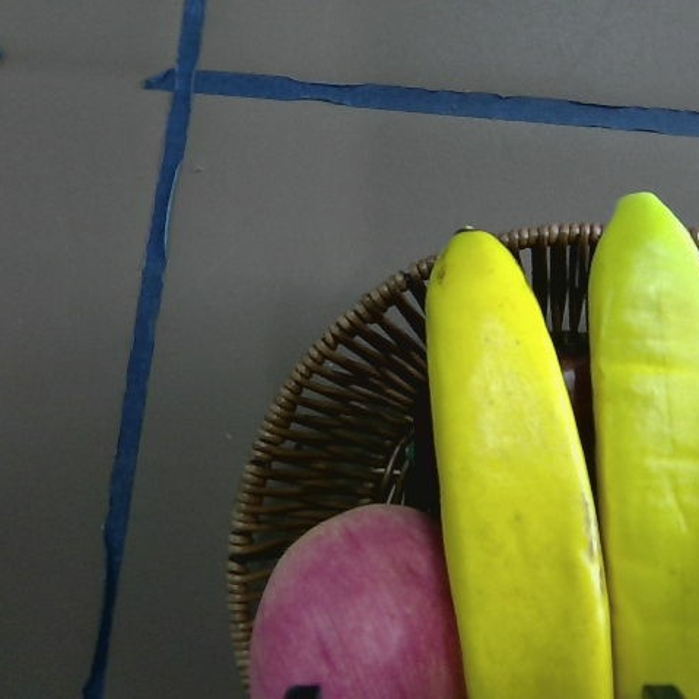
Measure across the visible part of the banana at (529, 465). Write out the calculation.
Actual size: about 3.5 cm
Opposite edges: (440, 476), (582, 459)
Size in the image = sqrt((582 - 440)^2 + (476 - 459)^2) = 143 px
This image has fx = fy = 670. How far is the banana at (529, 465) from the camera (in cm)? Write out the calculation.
Distance from the camera = focal length * actual size / size in the image = 670 * 3.5 / 143 = 16.4 cm
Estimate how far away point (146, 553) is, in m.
0.280
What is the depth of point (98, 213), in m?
0.288
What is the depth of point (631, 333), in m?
0.167
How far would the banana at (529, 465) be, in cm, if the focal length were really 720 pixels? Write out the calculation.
Distance from the camera = focal length * actual size / size in the image = 720 * 3.5 / 143 = 17.6 cm
